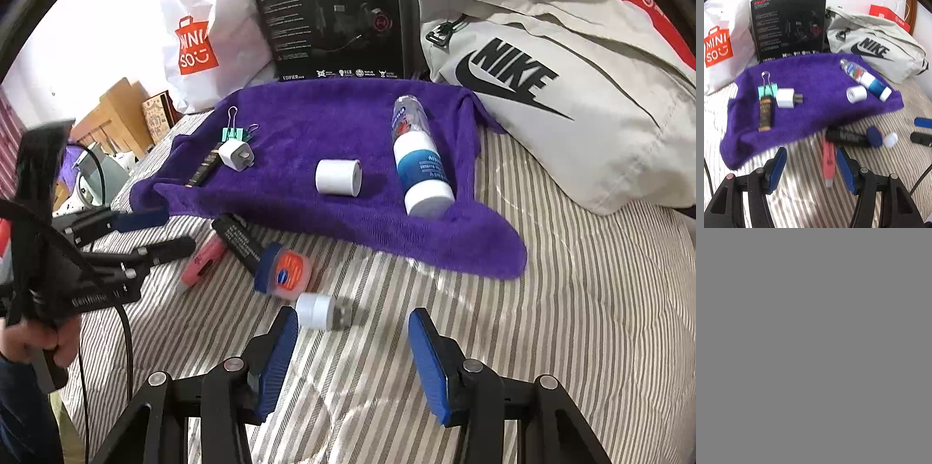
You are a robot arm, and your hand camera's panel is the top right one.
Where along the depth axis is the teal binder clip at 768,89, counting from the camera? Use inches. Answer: Around 7.6 inches.
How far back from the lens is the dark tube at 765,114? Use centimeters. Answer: Looks like 16.4 centimeters.
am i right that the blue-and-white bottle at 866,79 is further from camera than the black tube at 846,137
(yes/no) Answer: Yes.
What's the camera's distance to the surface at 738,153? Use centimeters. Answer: The camera is 10.6 centimeters from the surface at 738,153.
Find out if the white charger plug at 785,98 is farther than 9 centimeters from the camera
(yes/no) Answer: Yes.
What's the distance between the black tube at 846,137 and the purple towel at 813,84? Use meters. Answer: About 0.140 meters, straight-line.
